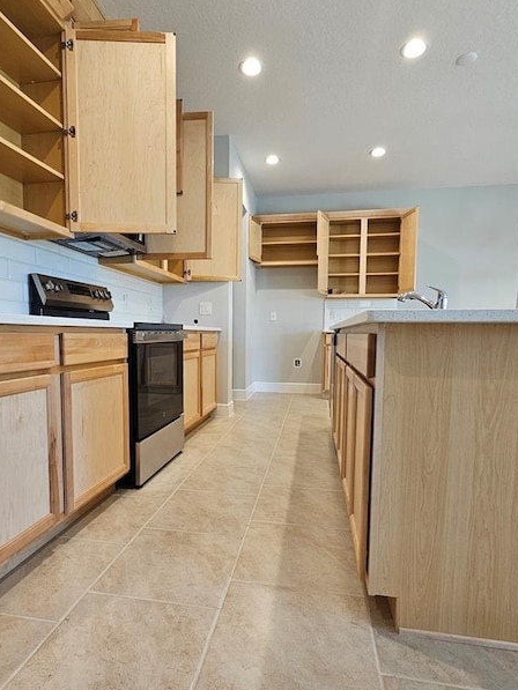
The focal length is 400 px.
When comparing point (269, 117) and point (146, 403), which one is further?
point (269, 117)

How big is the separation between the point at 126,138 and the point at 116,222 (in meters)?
0.44

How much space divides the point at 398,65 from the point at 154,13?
1.66 meters

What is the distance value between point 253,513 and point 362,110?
3.37 metres

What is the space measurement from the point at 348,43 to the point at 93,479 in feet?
9.89

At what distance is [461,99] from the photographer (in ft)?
11.4

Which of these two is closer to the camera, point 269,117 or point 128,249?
point 128,249

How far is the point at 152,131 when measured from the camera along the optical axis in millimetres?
2192

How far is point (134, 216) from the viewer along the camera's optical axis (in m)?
2.17

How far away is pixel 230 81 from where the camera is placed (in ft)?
10.3

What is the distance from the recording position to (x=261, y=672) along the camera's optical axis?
963 mm

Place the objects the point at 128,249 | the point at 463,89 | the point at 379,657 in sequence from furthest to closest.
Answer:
the point at 463,89 > the point at 128,249 > the point at 379,657

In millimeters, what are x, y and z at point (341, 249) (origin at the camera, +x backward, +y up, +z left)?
(-5723, 1291, -1107)

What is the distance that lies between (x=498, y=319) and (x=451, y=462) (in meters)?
0.38

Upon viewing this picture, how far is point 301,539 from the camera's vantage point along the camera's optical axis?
64.6 inches

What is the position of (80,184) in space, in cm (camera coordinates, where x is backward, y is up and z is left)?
(-208, 82, 93)

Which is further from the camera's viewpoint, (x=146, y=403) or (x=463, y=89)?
(x=463, y=89)

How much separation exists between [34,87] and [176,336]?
1503 millimetres

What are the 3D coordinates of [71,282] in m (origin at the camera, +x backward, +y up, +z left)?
(-2.27, 0.35, 1.08)

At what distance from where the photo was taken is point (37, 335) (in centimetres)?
136

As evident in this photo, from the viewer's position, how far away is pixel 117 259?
2699 mm

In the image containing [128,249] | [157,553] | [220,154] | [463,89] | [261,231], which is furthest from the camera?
[261,231]

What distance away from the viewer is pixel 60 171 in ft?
6.79
